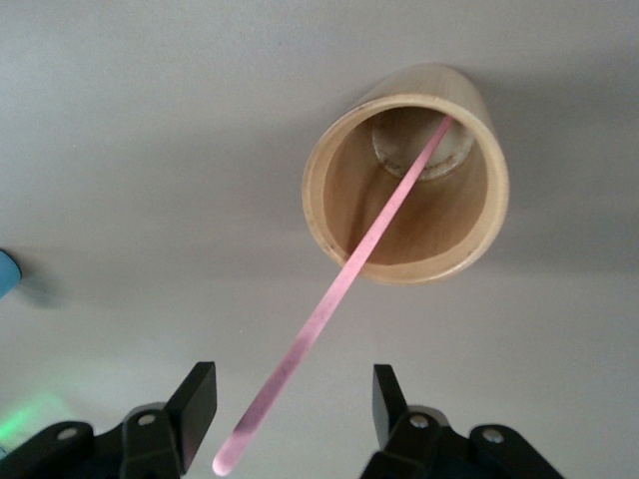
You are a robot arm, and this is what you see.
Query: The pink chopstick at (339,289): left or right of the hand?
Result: right
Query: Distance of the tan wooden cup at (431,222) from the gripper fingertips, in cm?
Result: around 11 centimeters
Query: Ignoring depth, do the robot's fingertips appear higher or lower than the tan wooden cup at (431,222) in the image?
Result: lower
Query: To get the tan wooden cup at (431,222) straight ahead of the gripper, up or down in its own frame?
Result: up
